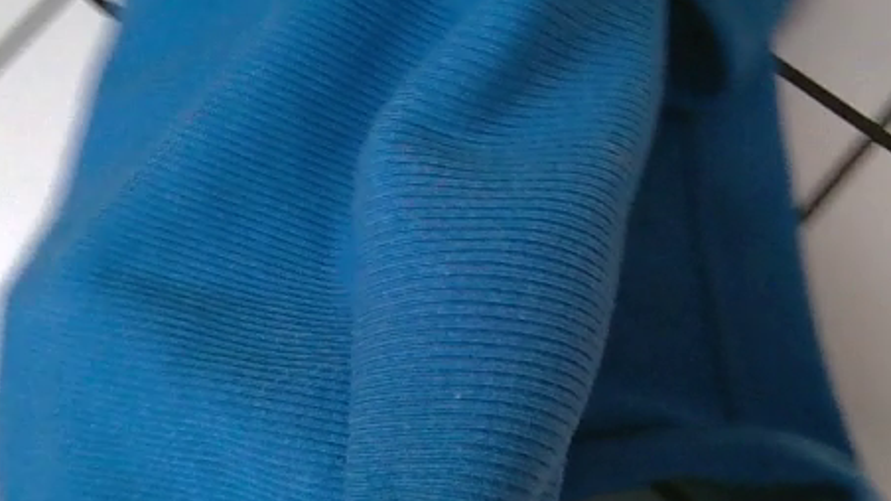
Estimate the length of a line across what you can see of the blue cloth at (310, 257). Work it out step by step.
True size ≈ 16.6 cm
Opposite edges: (32, 257), (797, 257)
Apparent size = 797 - 32 = 765 px
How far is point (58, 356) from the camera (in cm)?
14.0
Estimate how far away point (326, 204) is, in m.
0.140
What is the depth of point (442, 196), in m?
0.097
